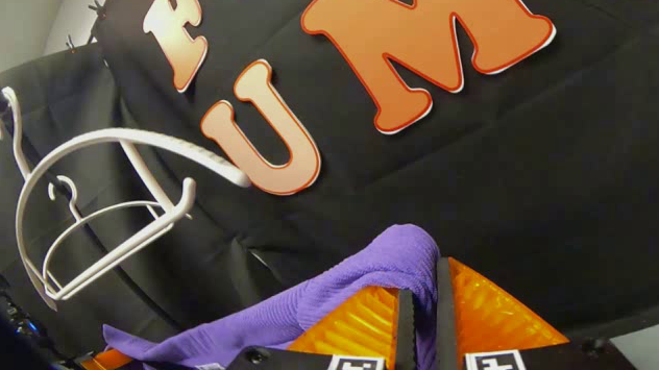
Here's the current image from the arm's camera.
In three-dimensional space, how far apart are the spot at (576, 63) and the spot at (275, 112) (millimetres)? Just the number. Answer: 622
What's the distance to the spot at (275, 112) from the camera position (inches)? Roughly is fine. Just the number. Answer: 28
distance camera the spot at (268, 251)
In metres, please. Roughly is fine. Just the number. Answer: 0.94
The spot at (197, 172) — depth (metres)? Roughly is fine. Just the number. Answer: 0.84
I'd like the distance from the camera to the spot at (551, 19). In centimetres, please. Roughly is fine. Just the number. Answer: 41
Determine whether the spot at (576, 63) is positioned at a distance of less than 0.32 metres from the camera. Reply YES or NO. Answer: NO
